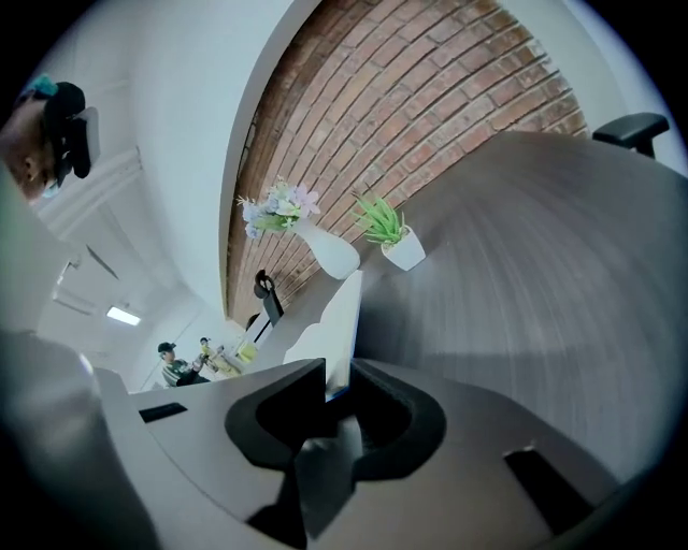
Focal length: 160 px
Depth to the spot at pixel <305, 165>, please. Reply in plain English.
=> The depth is 22.6 inches.
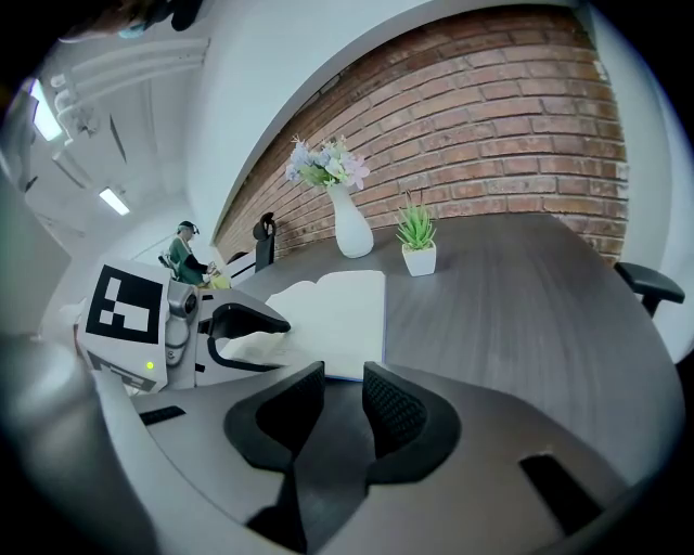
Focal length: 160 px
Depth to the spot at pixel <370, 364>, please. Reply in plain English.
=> The depth is 3.9 inches.
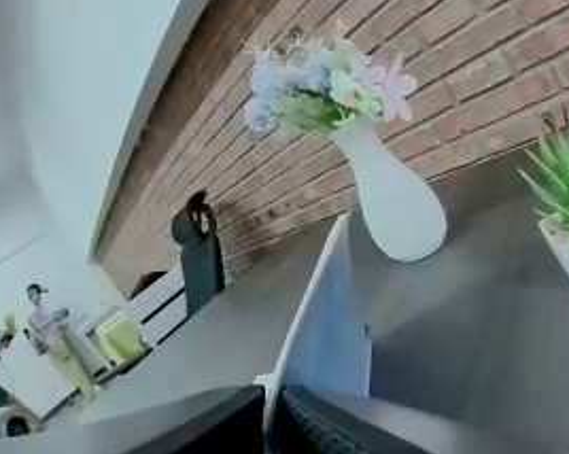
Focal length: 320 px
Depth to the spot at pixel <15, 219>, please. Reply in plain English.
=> The depth is 133.4 inches.
